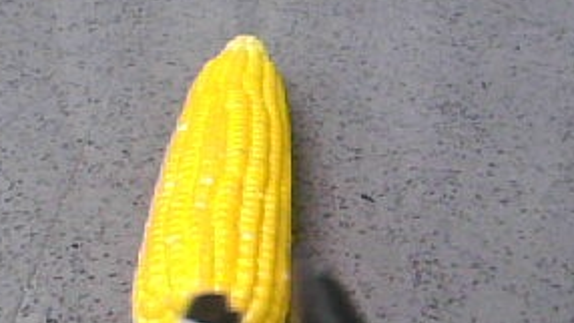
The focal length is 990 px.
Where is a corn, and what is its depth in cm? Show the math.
Position in the image: (215, 235)
Endpoints: (156, 191), (290, 213)
Apparent span = sqrt((290 - 156)^2 + (213 - 191)^2) = 136 px
True span: about 4.8 cm
Depth = focal length * true span / apparent span = 990 * 4.8 / 136 = 34.9 cm
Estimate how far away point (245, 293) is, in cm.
30.6
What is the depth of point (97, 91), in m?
0.460
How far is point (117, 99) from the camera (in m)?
0.456
